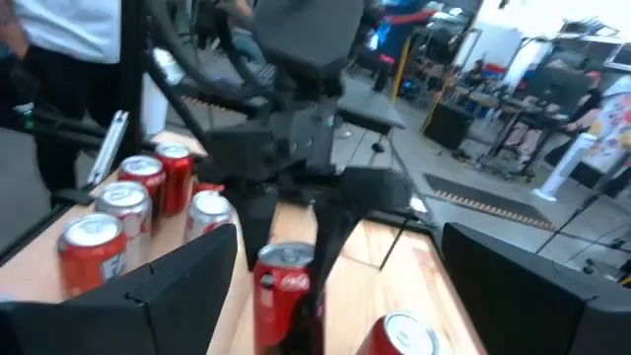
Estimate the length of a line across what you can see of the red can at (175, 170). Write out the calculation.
Physical size ≈ 12.4 cm
Edges: (172, 143), (180, 211)
Size in pixels = sqrt((180 - 172)^2 + (211 - 143)^2) = 68 px
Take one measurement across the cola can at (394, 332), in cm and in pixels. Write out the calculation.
Physical size ≈ 6.4 cm
Edges: (369, 332), (434, 332)
Size in pixels = 434 - 369 = 65 px
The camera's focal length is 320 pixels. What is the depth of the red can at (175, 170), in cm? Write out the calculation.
Distance from the camera = focal length * physical size / size in pixels = 320 * 12.4 / 68 = 58.4 cm
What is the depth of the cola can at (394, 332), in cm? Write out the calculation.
Distance from the camera = focal length * physical size / size in pixels = 320 * 6.4 / 65 = 31.5 cm
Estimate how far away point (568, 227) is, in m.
3.416
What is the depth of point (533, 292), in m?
0.067
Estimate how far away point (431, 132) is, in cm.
464.6
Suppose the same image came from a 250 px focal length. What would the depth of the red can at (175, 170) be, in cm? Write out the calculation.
Distance from the camera = focal length * physical size / size in pixels = 250 * 12.4 / 68 = 45.6 cm
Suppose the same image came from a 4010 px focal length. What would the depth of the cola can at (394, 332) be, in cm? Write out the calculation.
Distance from the camera = focal length * physical size / size in pixels = 4010 * 6.4 / 65 = 394.8 cm
